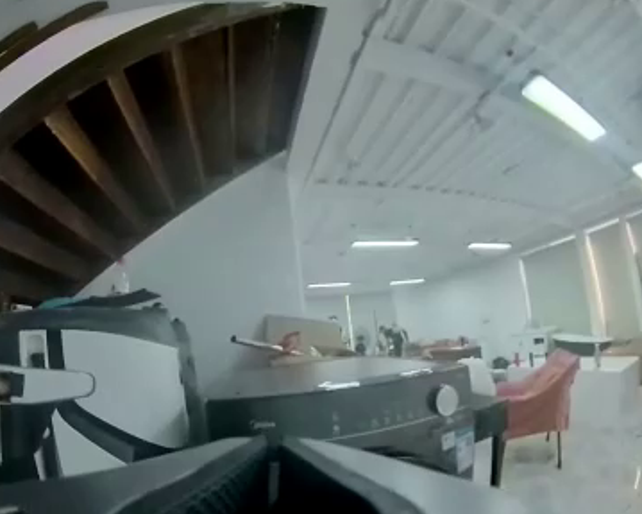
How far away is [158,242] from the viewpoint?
5.748ft

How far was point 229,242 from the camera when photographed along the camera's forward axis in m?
1.95

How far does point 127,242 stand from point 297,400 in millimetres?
1858

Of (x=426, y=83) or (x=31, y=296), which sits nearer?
(x=31, y=296)

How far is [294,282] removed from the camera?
6.808 ft

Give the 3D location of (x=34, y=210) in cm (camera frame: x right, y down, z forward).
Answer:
(-129.8, -28.6, 85.1)

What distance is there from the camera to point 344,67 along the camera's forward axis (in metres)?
1.47

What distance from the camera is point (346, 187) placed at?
3.20m

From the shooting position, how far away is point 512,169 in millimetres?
3077

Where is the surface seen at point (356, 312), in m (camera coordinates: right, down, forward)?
(0.626, 0.939, 4.565)

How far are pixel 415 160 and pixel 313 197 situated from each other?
4.043ft

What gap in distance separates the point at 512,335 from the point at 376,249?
11.205 feet

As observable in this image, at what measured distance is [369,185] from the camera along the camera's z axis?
3.28 meters

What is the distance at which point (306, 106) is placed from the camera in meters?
1.72

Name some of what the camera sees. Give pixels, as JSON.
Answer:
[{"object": "black machine", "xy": [265, 461]}]

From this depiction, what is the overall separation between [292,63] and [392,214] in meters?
2.78

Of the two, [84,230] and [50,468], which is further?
[84,230]

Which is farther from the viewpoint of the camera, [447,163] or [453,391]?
[447,163]
